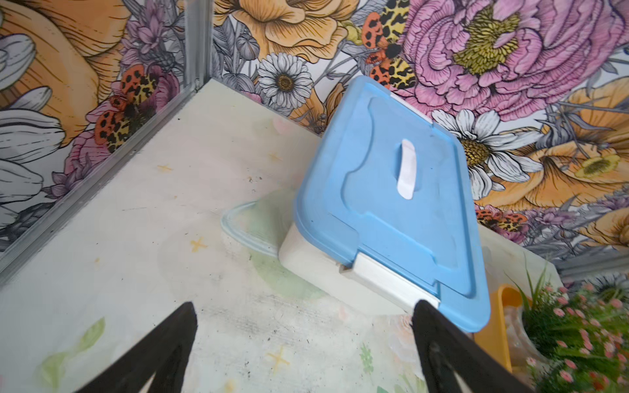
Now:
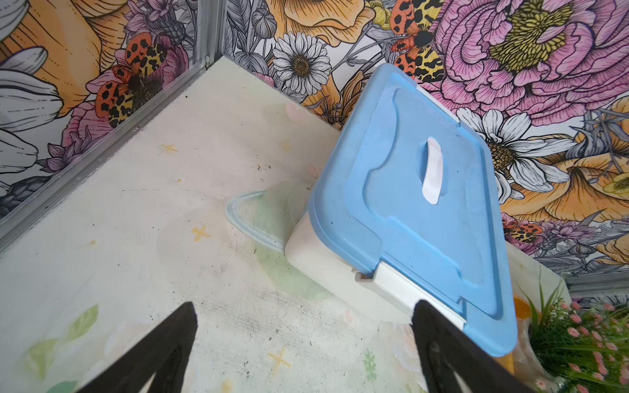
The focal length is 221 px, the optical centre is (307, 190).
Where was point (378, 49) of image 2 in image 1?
[354, 63]
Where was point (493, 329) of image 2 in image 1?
[467, 307]
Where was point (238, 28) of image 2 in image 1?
[224, 53]
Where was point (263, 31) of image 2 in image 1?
[247, 54]
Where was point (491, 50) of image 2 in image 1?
[455, 57]
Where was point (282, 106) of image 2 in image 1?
[270, 121]
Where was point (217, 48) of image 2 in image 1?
[206, 72]
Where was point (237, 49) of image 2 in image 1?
[224, 71]
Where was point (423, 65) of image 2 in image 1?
[396, 74]
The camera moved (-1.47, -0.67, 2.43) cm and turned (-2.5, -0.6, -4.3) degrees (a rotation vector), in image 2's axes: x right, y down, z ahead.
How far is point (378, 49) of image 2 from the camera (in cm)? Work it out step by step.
Same point in image 1: (354, 63)
Lens distortion: small, but non-square pixels can throw off triangulation
Depth ≈ 41.2 cm
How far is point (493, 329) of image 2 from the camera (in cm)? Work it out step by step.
Same point in image 1: (467, 307)
Lens distortion: small, but non-square pixels can throw off triangulation
Depth ≈ 20.3 cm
